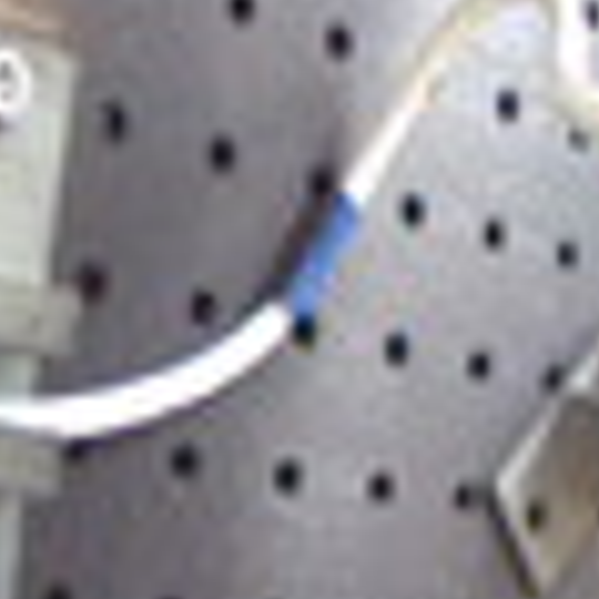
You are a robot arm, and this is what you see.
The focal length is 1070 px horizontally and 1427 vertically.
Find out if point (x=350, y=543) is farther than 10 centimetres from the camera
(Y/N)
Y

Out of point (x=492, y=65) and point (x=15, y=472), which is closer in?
point (x=15, y=472)

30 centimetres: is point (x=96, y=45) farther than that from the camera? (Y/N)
N

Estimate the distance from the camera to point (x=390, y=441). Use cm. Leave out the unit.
25.1

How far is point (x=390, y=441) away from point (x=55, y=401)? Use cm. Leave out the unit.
8.4

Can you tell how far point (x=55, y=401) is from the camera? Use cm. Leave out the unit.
20.5

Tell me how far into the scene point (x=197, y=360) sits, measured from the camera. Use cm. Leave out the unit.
21.7

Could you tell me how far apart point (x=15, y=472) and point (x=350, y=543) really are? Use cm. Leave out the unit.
9.2

